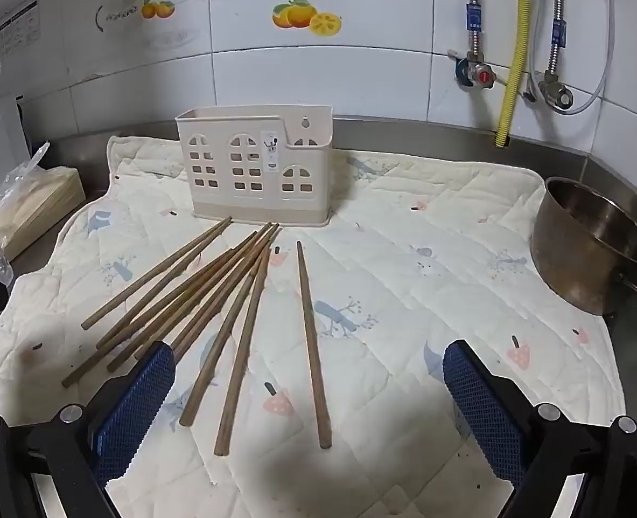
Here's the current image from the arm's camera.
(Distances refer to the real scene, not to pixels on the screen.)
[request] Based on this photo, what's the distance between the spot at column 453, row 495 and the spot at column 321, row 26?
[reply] Close to 53.9 centimeters.
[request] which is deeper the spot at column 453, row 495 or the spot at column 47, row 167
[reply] I'd go with the spot at column 47, row 167.
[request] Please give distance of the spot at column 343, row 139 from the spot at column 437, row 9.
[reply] Best guess: 24.9 centimeters.
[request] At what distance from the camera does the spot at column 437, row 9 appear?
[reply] Depth: 34.8 centimeters.
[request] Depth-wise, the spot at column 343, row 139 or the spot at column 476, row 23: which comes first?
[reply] That's the spot at column 476, row 23.
